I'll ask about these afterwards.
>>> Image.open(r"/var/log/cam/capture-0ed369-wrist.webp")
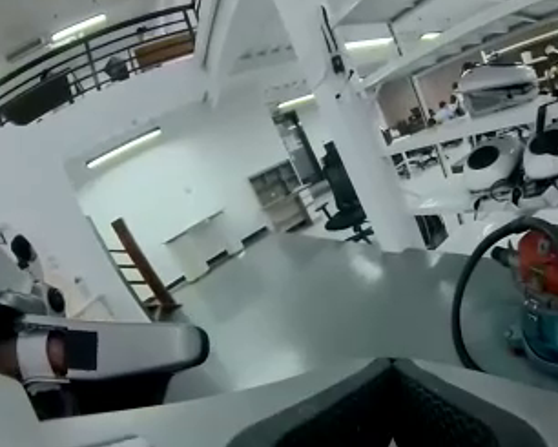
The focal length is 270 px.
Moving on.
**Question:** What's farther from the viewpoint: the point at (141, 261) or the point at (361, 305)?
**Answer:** The point at (141, 261).

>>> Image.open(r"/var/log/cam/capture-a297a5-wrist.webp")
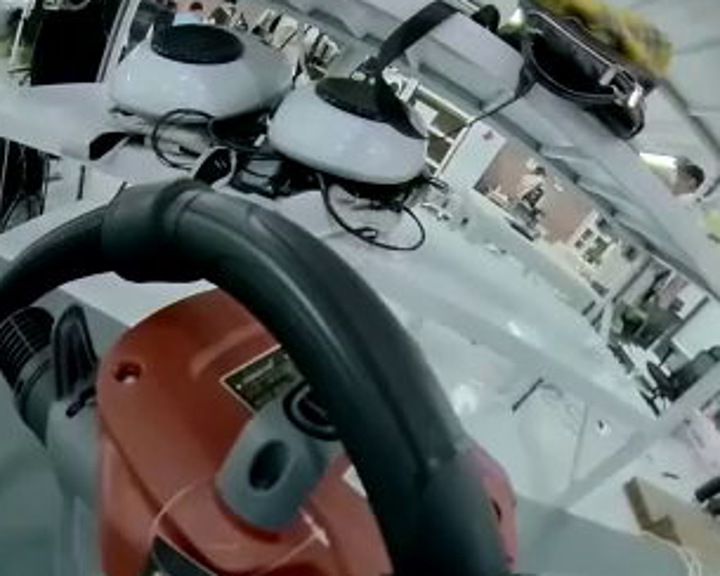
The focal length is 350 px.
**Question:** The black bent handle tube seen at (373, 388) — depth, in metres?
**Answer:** About 0.09 metres.

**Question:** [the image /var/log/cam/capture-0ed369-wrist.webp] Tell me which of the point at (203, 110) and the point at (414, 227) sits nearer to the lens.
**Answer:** The point at (414, 227).

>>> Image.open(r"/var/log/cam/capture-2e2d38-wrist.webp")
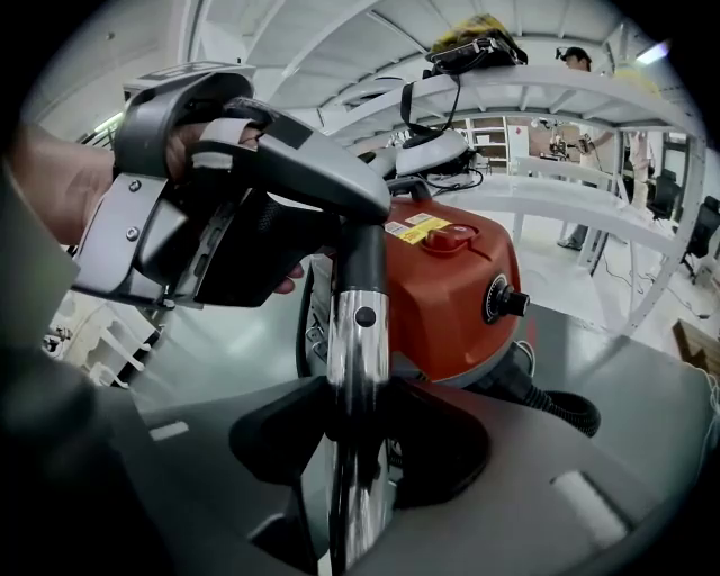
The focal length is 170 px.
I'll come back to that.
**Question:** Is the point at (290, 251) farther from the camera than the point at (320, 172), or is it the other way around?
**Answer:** The point at (290, 251).

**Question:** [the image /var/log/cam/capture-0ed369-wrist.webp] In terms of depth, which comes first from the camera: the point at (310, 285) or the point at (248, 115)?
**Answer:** The point at (310, 285).

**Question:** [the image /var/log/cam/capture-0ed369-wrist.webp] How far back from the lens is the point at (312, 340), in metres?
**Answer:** About 1.53 metres.

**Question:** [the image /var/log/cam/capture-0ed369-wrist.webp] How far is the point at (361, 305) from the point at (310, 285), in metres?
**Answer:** About 0.70 metres.

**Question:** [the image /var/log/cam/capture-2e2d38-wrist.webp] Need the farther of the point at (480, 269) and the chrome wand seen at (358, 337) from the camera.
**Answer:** The point at (480, 269).

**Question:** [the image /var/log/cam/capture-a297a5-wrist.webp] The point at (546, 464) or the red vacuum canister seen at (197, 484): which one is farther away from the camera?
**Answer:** The point at (546, 464).

